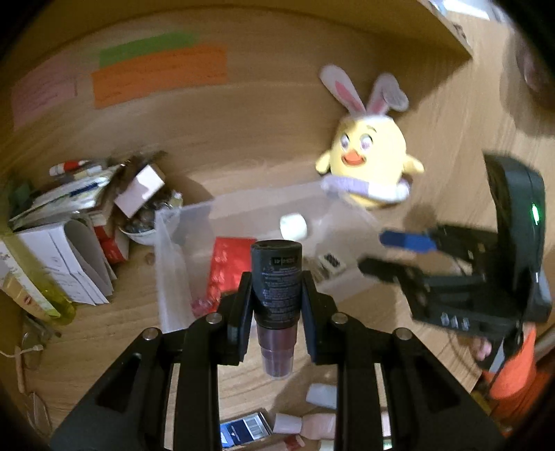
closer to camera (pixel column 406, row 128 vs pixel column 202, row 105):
pixel column 202, row 105
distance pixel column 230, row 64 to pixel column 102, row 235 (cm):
30
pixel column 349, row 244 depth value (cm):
31
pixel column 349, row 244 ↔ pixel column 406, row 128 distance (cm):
27
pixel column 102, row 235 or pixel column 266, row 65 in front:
pixel column 102, row 235
